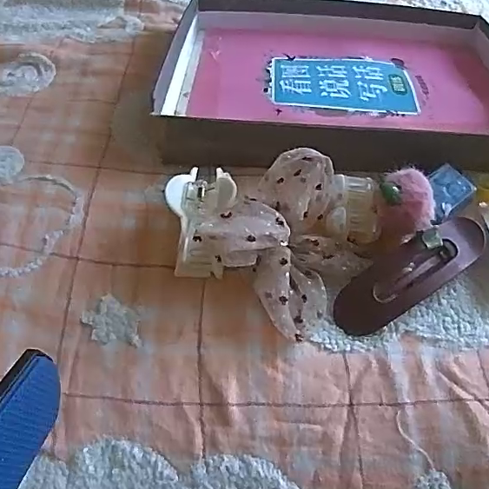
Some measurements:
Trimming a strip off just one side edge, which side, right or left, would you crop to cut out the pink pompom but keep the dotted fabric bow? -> right
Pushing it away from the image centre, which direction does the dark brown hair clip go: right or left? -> right
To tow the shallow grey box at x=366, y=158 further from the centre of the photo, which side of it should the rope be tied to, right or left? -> right
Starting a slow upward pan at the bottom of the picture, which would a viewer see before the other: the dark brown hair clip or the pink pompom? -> the dark brown hair clip
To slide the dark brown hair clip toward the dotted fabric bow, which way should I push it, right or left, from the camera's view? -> left
